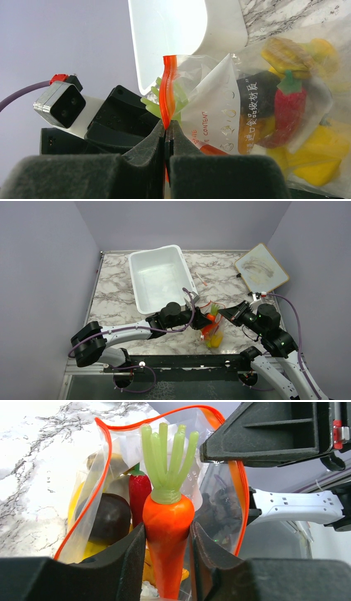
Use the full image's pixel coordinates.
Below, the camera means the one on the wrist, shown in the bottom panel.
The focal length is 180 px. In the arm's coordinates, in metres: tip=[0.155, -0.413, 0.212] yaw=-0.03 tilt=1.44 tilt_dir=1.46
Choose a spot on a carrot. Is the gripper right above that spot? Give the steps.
Carrot: pixel (167, 520)
Going straight down, the gripper lands at: (168, 526)
Error right in the picture ≈ -0.015 m
Error up in the picture ≈ -0.008 m (measured in the arm's xy plane; from this camera angle, the point appears above the landing spot)
Picture right, in the arm's axes = (cos(yaw), sin(yaw)) = (cos(-0.03), sin(-0.03)) = (1.000, -0.030)
Picture up, in the arm's axes = (-sin(yaw), cos(yaw)) = (0.030, 1.000)
Move = error right · picture right + error up · picture up = -0.015 · (1.000, -0.030) + (-0.008) · (0.030, 1.000) = (-0.015, -0.008) m
Goal = tip + move = (0.155, -0.413) + (-0.015, -0.008) = (0.140, -0.421) m
Length of the move = √((-0.015)² + (-0.008)²) = 0.017 m
Lined up (within 0.02 m)? 0.017 < 0.02, so yes
